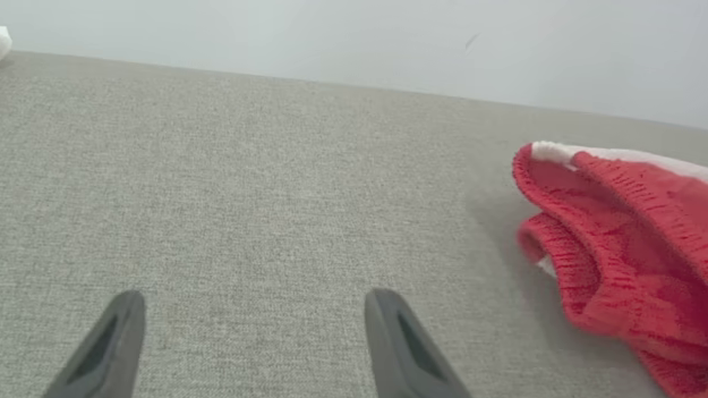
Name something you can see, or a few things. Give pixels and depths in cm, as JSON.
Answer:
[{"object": "gathered waistband", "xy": [667, 290], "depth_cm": 22.6}]

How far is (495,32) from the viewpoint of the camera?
0.630 metres

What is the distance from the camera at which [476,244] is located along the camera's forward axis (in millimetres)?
272

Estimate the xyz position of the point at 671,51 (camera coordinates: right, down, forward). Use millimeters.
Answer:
(332, -152, 680)

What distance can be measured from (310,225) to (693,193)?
15.5 cm

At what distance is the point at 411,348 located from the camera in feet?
0.308

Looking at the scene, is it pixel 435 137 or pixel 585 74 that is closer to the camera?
pixel 435 137

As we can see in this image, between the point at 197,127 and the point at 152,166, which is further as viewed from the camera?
the point at 197,127

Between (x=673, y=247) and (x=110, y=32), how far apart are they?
1.686ft

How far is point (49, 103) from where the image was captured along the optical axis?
309mm

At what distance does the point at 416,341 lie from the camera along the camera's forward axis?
9.5 centimetres

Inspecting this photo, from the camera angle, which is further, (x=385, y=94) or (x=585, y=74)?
(x=585, y=74)

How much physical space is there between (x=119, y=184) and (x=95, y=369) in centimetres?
18.9

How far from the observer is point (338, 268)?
23.4cm

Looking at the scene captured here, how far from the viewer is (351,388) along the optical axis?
187mm

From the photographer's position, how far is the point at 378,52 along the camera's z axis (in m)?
0.614

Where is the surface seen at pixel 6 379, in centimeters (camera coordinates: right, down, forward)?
(-11.3, 5.7, 15.7)

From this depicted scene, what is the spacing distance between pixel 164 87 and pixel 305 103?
0.092 meters
